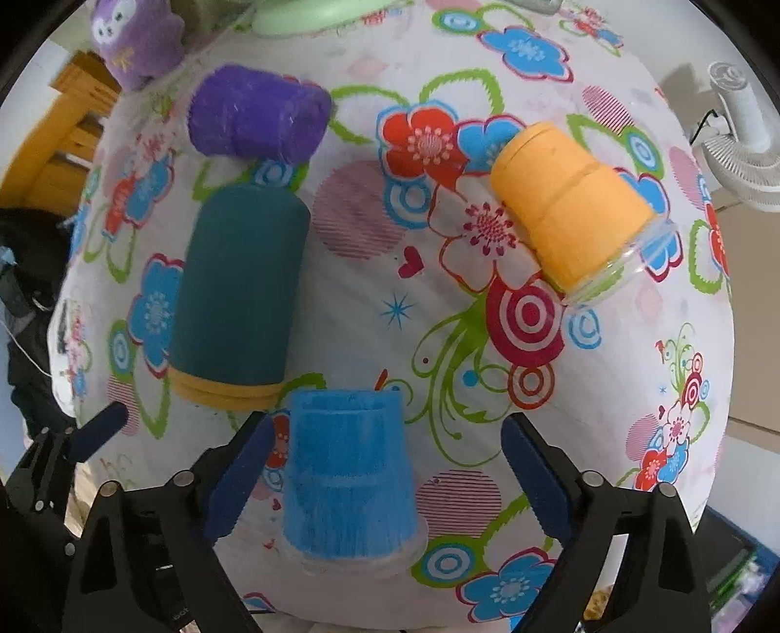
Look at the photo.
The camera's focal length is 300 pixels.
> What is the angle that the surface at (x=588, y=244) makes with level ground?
53 degrees
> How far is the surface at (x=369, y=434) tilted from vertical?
62 degrees
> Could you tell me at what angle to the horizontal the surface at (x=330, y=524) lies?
22 degrees
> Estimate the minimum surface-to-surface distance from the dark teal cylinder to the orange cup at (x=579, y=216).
0.093 m
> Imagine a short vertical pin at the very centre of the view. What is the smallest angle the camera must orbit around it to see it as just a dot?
6 degrees
